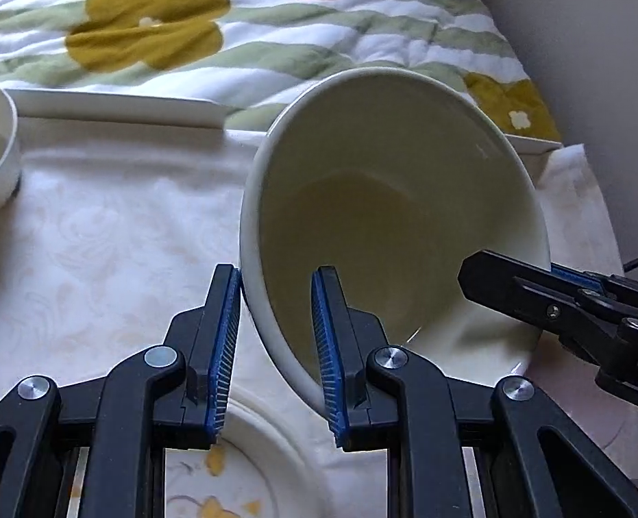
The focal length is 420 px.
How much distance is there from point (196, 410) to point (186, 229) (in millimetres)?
248

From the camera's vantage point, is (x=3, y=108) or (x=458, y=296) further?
(x=3, y=108)

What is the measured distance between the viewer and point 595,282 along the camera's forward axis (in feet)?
0.475

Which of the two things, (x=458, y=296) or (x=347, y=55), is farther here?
(x=347, y=55)

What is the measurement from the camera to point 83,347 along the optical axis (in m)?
0.253

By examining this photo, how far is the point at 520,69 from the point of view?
826 mm

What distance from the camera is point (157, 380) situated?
0.076 meters

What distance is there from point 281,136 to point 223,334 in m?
0.053

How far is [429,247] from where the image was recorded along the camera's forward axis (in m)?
0.179

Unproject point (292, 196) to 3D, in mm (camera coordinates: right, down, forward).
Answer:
(-9, -22, 149)

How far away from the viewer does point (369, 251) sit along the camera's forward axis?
0.172 metres

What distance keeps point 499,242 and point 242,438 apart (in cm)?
18.0

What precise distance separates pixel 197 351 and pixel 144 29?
2.244 ft

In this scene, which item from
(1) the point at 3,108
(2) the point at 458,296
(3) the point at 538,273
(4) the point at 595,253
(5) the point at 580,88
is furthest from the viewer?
(5) the point at 580,88

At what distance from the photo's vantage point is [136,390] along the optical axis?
7.2cm

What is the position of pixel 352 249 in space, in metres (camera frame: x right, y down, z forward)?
(0.013, -0.004, 0.169)

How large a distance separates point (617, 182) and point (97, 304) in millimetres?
980

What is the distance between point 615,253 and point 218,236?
0.382m

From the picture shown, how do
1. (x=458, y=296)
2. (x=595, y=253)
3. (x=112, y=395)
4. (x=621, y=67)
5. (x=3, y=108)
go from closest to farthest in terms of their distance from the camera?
1. (x=112, y=395)
2. (x=458, y=296)
3. (x=3, y=108)
4. (x=595, y=253)
5. (x=621, y=67)

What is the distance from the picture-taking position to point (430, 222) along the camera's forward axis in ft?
0.576

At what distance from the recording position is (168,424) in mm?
72

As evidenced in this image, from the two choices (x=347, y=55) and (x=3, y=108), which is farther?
(x=347, y=55)

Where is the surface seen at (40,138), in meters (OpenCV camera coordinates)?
(-0.232, -0.091, 0.287)
